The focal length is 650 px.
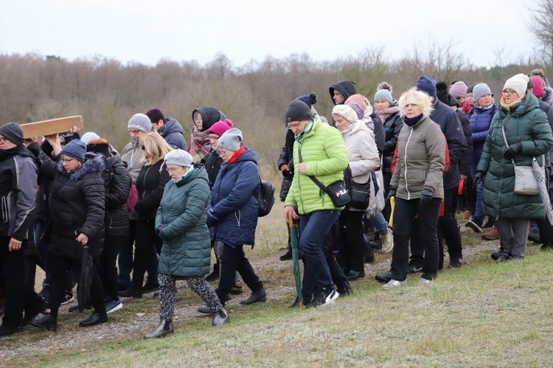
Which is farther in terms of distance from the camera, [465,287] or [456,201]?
[456,201]

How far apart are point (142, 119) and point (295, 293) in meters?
2.95

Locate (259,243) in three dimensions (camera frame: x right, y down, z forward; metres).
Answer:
(-0.33, 1.12, 12.18)

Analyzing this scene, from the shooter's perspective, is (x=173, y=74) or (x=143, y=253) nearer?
(x=143, y=253)

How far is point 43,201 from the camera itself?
7.97m

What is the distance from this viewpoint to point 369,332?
5234 mm

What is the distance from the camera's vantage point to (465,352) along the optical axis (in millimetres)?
4520

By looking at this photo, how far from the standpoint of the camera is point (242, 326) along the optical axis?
6207 mm

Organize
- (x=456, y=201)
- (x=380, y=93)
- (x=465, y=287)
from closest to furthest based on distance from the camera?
(x=465, y=287) < (x=380, y=93) < (x=456, y=201)

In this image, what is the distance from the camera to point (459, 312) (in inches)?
217

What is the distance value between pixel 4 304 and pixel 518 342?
235 inches

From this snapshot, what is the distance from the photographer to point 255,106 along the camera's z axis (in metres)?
44.9

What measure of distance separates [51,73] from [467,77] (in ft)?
167

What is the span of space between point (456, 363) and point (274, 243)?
25.2 ft

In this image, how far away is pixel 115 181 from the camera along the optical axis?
749 cm

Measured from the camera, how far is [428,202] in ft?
22.6

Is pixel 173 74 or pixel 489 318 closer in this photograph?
pixel 489 318

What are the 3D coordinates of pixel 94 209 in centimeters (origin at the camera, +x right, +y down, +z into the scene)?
(-192, 27, 685)

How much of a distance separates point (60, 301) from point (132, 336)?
106cm

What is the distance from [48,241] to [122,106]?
4622cm

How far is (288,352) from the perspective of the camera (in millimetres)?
5012

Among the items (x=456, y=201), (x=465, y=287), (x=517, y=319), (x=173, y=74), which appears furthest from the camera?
(x=173, y=74)

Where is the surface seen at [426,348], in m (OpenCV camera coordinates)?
(1.08, 1.19, 4.67)
